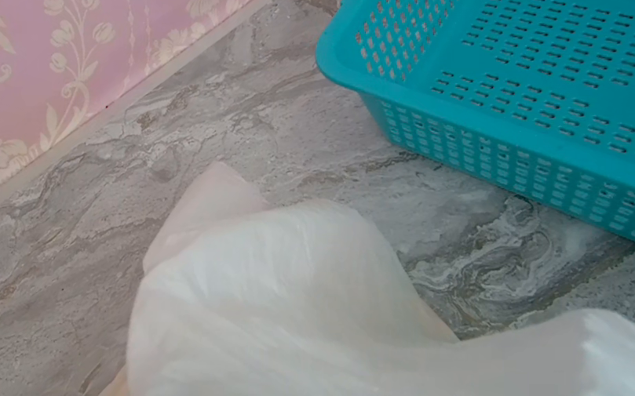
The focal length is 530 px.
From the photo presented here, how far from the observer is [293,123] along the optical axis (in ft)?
1.59

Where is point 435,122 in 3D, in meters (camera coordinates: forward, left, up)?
(0.388, -0.074, 0.050)

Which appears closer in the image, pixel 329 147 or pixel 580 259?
pixel 580 259

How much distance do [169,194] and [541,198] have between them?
0.927 ft

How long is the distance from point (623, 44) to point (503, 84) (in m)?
0.09

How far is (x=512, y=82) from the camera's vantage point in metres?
0.48

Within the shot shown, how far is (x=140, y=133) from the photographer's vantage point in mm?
508

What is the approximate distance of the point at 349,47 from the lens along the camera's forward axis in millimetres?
407

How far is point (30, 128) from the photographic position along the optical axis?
1.649 ft

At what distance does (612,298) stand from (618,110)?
144 millimetres

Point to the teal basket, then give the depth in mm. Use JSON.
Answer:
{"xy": [526, 159], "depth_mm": 374}

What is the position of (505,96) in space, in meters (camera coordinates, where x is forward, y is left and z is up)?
(0.477, -0.144, 0.080)

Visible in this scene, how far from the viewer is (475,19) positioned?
1.713ft

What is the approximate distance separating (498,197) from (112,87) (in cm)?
38.1

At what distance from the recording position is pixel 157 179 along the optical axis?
47.7 cm

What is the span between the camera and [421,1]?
1.557ft
